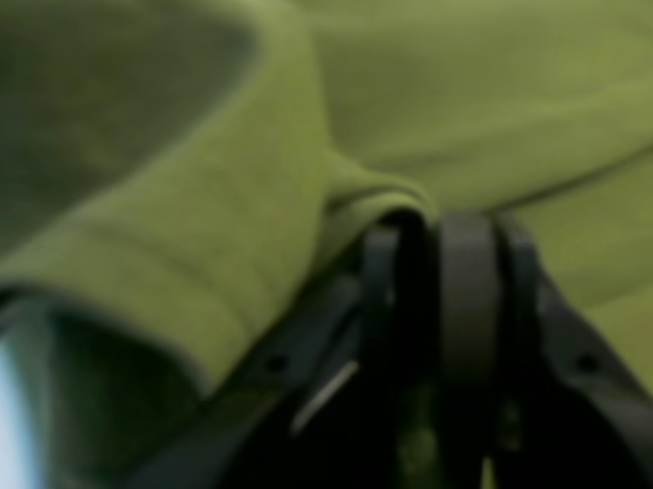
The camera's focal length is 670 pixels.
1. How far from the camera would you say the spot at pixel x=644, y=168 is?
Roughly 21.8 centimetres from the viewpoint.
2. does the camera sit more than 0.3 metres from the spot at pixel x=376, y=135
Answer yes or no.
no
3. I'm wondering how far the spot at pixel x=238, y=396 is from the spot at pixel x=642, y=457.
About 4.6 centimetres apart.
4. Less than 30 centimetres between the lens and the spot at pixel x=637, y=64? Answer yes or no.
yes
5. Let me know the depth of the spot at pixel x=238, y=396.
Around 8.2 centimetres.
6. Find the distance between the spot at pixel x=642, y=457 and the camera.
It's 6.3 centimetres away.
